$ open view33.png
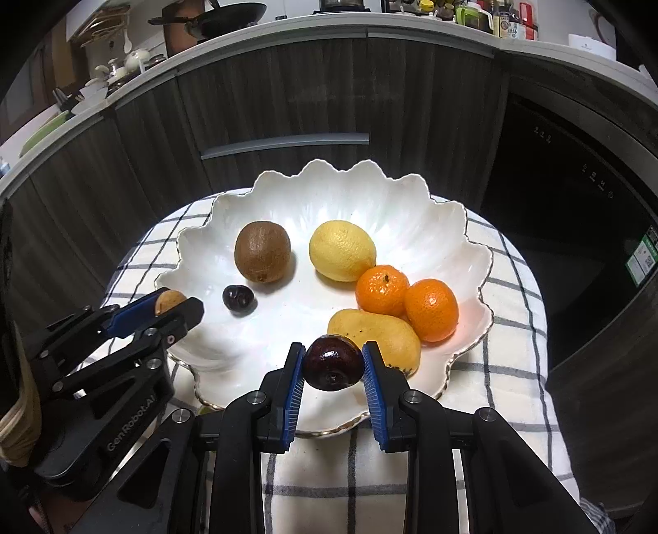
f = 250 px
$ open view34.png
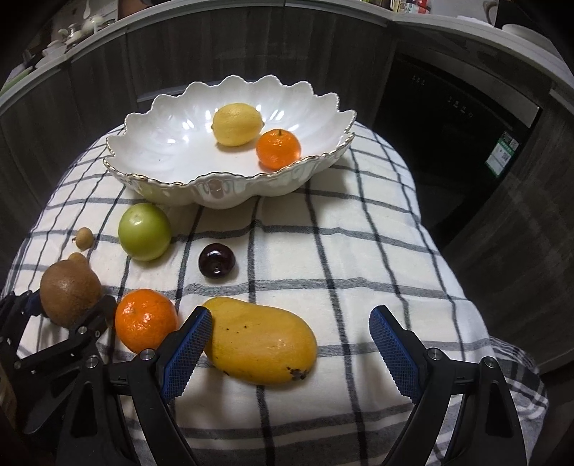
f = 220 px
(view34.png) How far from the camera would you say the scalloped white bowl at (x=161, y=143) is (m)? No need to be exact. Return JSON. {"result_m": 0.24}
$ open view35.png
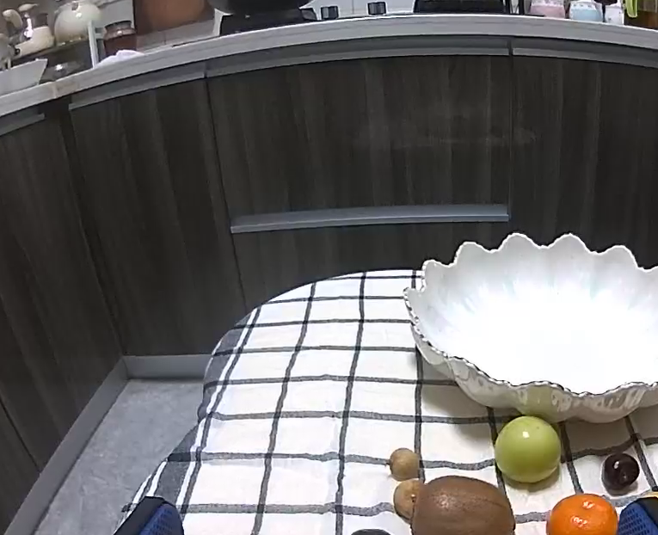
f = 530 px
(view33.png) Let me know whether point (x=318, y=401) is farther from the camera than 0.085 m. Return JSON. {"result": true}
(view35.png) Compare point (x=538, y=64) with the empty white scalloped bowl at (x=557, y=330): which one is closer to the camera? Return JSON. {"result": "empty white scalloped bowl at (x=557, y=330)"}
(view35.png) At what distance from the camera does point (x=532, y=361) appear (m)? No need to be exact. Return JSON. {"result_m": 0.46}
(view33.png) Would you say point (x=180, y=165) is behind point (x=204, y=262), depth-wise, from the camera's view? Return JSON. {"result": true}
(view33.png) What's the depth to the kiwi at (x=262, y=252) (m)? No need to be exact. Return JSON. {"result_m": 0.22}
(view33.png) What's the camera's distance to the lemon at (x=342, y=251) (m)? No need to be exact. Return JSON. {"result_m": 0.21}
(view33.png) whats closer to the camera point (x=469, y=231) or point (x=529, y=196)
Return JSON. {"result": "point (x=469, y=231)"}
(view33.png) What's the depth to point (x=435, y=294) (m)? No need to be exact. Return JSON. {"result_m": 0.16}
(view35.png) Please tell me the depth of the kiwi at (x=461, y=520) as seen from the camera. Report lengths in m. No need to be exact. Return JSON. {"result_m": 0.27}
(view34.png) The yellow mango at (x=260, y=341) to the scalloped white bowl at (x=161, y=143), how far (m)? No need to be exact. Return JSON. {"result_m": 0.28}
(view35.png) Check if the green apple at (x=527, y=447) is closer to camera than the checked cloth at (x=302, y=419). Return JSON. {"result": true}
